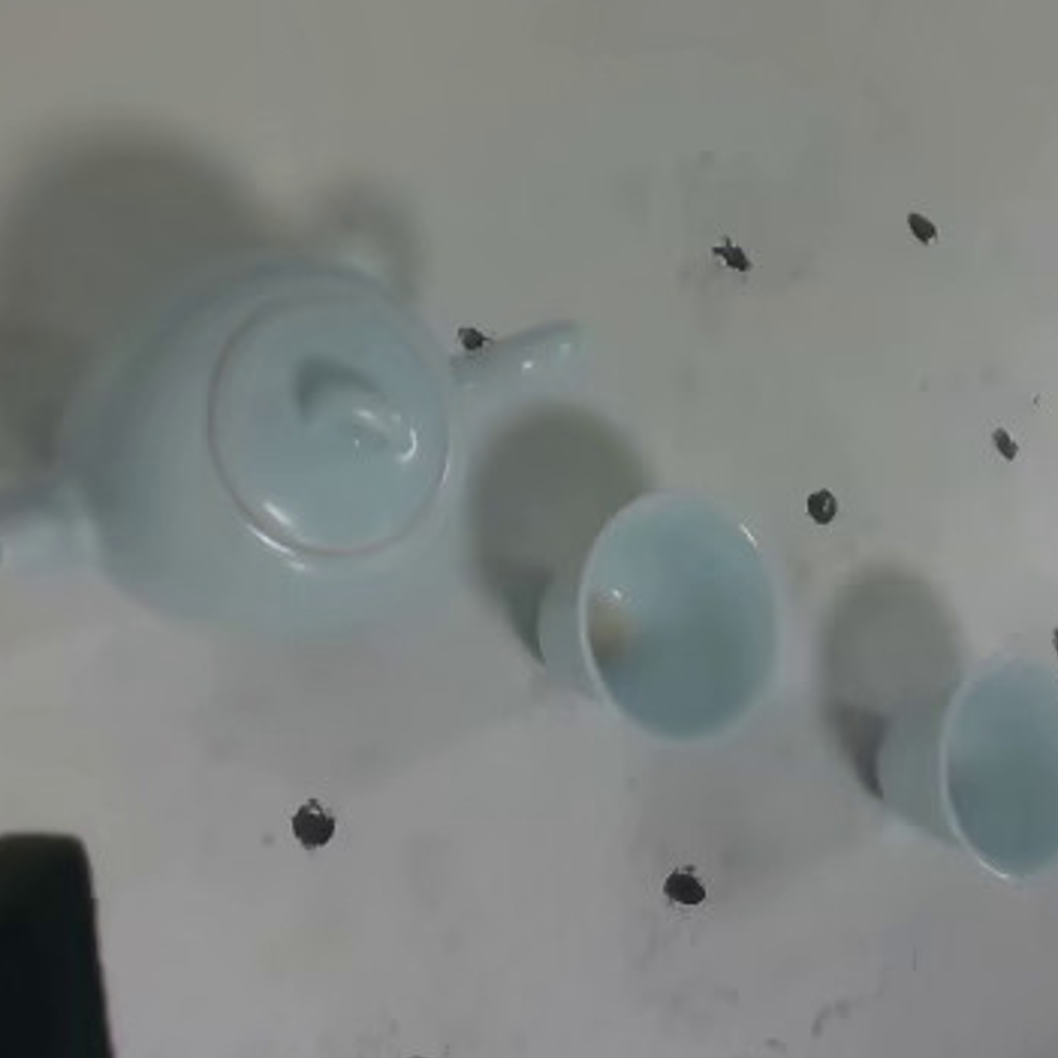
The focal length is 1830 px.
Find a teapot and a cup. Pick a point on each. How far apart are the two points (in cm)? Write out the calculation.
Teapot: at (257, 468), depth ≈ 31.4 cm
Cup: at (658, 622), depth ≈ 43.6 cm
Offset in the image plane ≈ 8.0 cm
Depth offset = 43.6 - 31.4 = 12.2 cm
Total distance = sqrt(offset in the image plane^2 + depth offset^2) = sqrt(8.0^2 + 12.2^2) = 14.6 cm
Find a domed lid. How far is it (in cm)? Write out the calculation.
Location: (330, 396)
Edges: (328, 284), (328, 553)
Span in pixels = 553 - 284 = 269 px
Real span ≈ 4.9 cm
Depth = focal length * real span / span in pixels = 1830 * 4.9 / 269 = 33.3 cm
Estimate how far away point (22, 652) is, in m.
0.360
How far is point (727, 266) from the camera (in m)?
0.486
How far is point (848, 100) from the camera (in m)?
0.522
